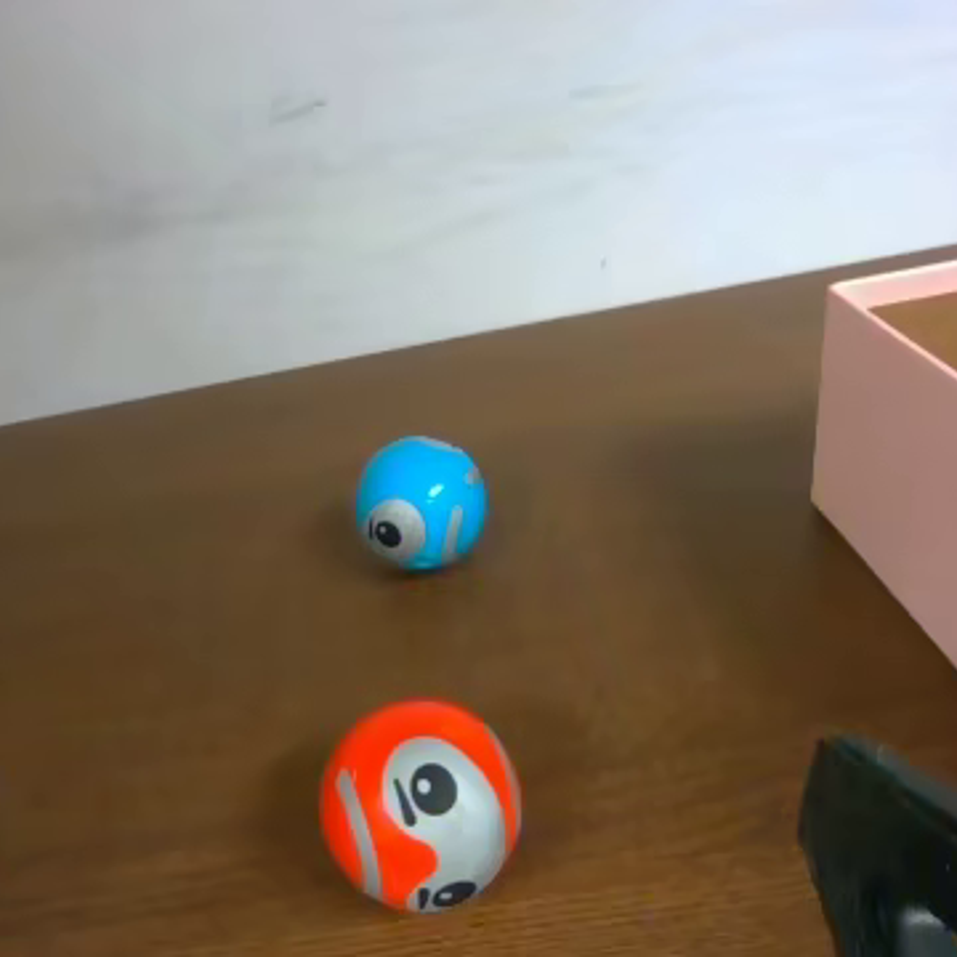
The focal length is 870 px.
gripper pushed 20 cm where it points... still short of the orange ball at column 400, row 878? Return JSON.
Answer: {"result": false}
